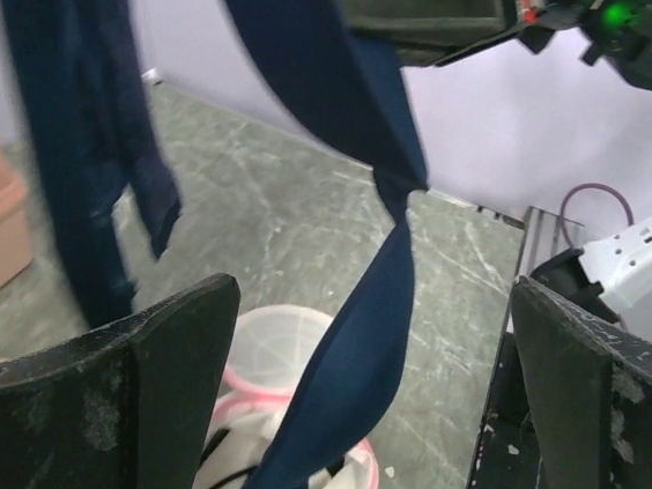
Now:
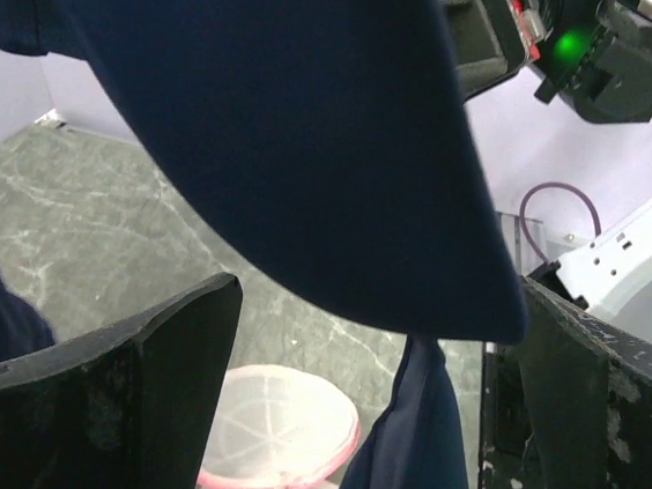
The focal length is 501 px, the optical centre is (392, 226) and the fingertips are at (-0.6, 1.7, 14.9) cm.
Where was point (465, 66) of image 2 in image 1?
[463, 19]
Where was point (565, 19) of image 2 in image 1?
out of view
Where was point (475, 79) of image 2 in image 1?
[474, 30]
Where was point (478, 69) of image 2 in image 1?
[475, 23]
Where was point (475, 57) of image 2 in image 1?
[476, 14]
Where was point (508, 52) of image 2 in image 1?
[508, 15]
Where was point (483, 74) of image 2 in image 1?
[481, 27]
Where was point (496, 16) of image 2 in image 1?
out of view
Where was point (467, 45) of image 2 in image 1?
[473, 7]
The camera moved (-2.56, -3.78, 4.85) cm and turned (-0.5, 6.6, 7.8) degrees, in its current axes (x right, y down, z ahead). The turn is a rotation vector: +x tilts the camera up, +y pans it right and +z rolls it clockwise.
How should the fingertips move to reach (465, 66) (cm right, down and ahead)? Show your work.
Same point in image 1: (463, 19)
Lens distortion: small
Corrected for the turn = (463, 19) rotated by (0.5, -6.6, -7.8) degrees = (376, 11)
Disparity in x = 376 − 465 = -89 px
Pixels from centre = 376 − 392 = -16 px
Depth = (focal length × move right − pixels from centre × move ahead) ÷ disparity = (501 × (-2.56) − (-16) × 4.85) ÷ (-89) = (-1282.56 − (-77.6)) ÷ (-89) = -1204.96 ÷ (-89) = 13.5 cm
Right of the camera = (x − centre x) × depth ÷ focal length = (465 − 392) × 13.5 ÷ 501 = 2.0 cm
Down from the camera = (y − centre y) × depth ÷ focal length = (66 − 226) × 13.5 ÷ 501 = -4.3 cm
Offset = (right, down, depth) − fingertips = (2.0, -4.3, 13.5) − (-0.6, 1.7, 14.9) = (2.6, -6.0, -1.4) cm
Between the fingers? no
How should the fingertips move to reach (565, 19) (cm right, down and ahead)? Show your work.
Same point in image 1: out of view, so can't triangulate
Depth ≈ 24.6 cm
Right of the camera ≈ 8.6 cm
Down from the camera ≈ -10.3 cm
Offset = (right, down, depth) − fingertips = (8.6, -10.3, 24.6) − (-0.6, 1.7, 14.9) = (9.2, -12.0, 9.7) cm
Between the fingers? no
